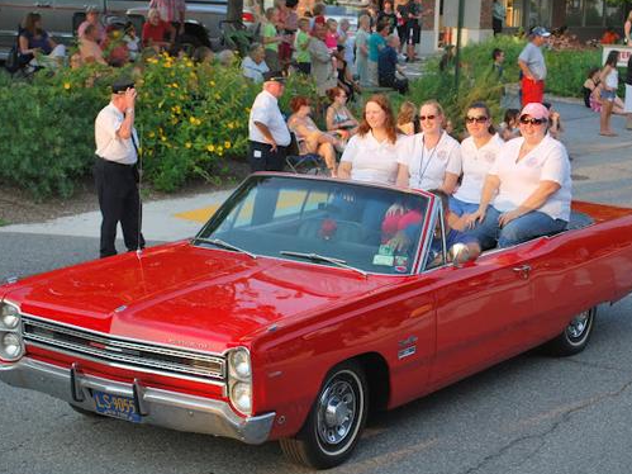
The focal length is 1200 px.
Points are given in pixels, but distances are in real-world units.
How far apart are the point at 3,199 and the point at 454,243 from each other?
24.2 ft

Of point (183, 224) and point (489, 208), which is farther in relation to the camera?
point (183, 224)

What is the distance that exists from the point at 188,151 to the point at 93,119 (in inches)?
47.4

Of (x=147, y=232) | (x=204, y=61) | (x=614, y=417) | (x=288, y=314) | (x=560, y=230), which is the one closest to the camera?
(x=288, y=314)

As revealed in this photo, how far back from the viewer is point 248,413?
555 centimetres

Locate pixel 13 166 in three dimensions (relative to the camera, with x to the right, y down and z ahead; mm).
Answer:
(-3375, -784, 13376)

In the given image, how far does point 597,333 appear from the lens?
30.2 feet

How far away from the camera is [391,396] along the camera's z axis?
21.1 ft

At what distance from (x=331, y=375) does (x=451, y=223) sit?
9.44ft

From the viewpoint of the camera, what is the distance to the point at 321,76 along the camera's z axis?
71.9ft

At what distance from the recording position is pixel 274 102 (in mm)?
12432

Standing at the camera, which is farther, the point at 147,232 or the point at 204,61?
the point at 204,61

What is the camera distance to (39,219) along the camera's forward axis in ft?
42.5

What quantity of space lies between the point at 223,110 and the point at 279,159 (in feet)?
9.31

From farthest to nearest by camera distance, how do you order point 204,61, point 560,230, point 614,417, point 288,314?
point 204,61 → point 560,230 → point 614,417 → point 288,314

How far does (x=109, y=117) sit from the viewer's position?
10246 millimetres

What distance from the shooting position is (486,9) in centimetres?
3872

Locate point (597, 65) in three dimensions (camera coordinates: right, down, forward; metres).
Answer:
(6.56, -4.00, 28.20)

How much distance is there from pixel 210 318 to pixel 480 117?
446 centimetres

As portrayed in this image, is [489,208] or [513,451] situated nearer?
[513,451]

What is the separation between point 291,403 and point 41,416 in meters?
1.96

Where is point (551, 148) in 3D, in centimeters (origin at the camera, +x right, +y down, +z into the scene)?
(170, -64, 873)

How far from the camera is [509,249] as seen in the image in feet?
25.1
